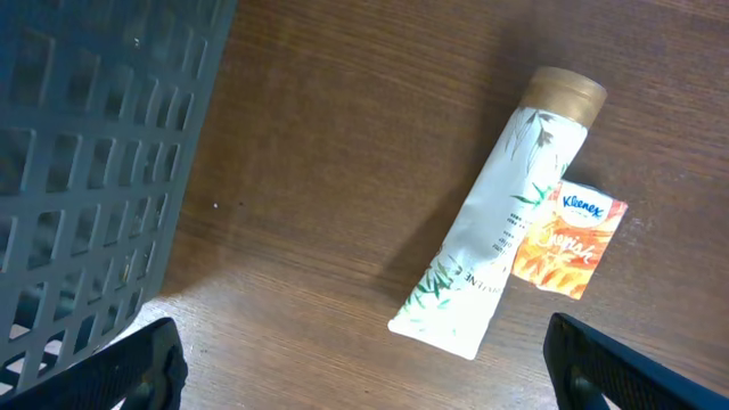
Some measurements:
left or right for the tube
Looks like right.
Lateral offset, tool tip to the Kleenex pack? Answer in mm. Roughly is fine.
For the Kleenex pack: 142mm to the right.
Need depth of the tube from the camera. Answer in mm. Roughly is fine.
Its depth is about 252mm.
How much further along its pointing direction must the tool tip go to reach the level of the Kleenex pack? Answer in mm. Roughly is fine.
Close to 149mm.
